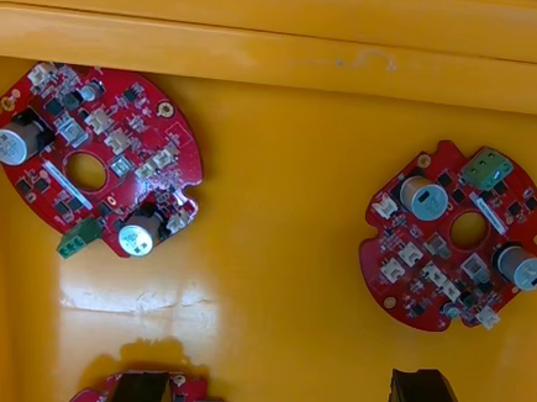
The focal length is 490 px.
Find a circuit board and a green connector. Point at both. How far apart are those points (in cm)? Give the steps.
Circuit board: at (414, 273), depth ≈ 22.4 cm
Green connector: at (488, 168), depth ≈ 20.8 cm
Gap across the image ≈ 5.6 cm
Depth gap = 22.4 − 20.8 = 1.6 cm
Distance = √(gap across the image² + depth gap²) = √(5.6² + 1.6²) = 5.8 cm
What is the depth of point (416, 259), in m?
0.22
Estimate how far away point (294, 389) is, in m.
0.27
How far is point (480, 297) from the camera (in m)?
0.23
